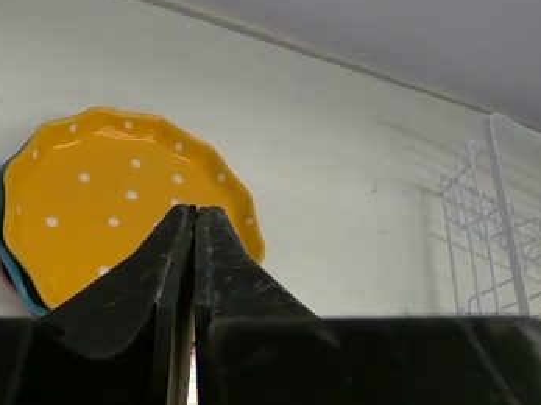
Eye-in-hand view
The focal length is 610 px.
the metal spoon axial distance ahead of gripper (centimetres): Can't see any metal spoon
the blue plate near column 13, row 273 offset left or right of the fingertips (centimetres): left: 12
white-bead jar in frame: No
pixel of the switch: Not found
